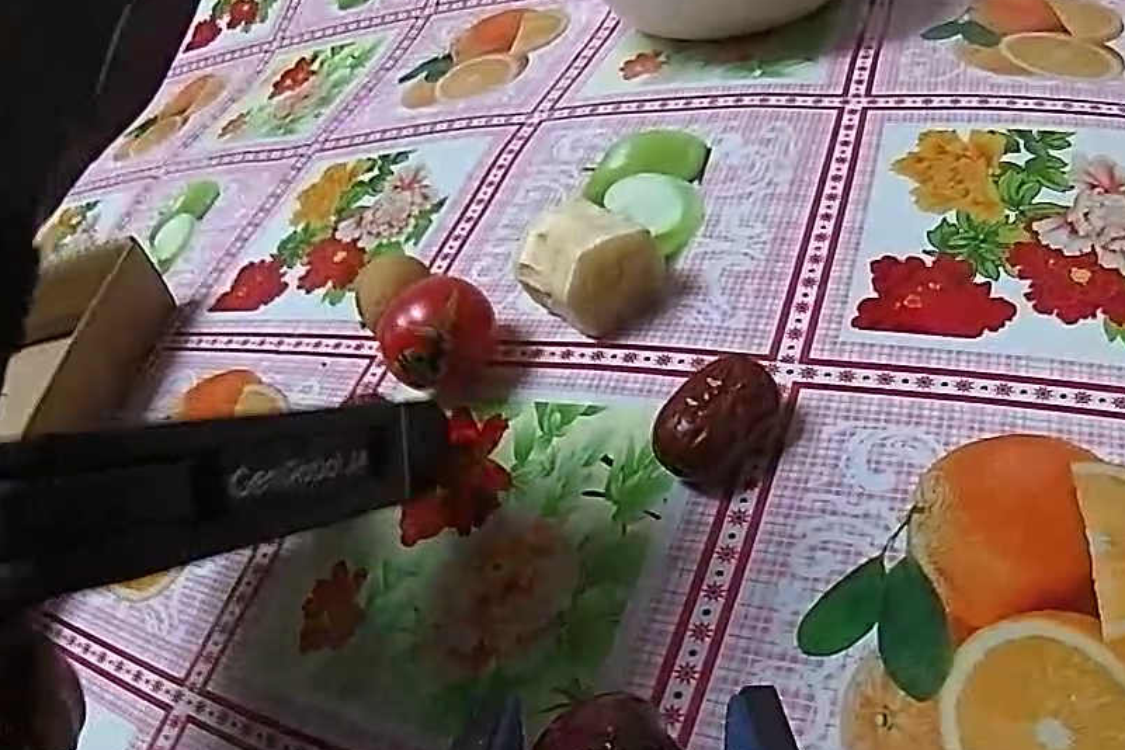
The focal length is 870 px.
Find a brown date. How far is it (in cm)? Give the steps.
Position in the image: (722, 417)
Endpoints: (672, 470), (770, 373)
Apparent span = √((770 − 672)² + (470 − 373)²) = 138 px
Physical span ≈ 3.0 cm
Depth = focal length × physical span ÷ apparent span = 870 × 3.0 ÷ 138 = 18.9 cm
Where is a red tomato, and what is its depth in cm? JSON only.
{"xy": [434, 336], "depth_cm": 21.4}
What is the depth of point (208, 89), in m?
0.471
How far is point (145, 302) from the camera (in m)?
0.303
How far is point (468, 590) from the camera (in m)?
0.195
